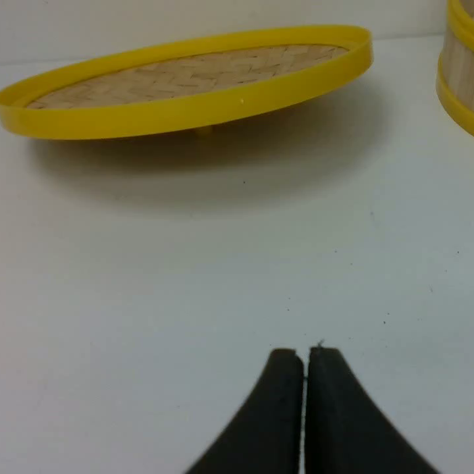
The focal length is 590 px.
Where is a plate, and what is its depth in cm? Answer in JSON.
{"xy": [95, 86], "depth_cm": 45.9}
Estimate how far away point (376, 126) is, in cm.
44.8
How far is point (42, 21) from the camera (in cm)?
54.7
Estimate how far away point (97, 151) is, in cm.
42.1
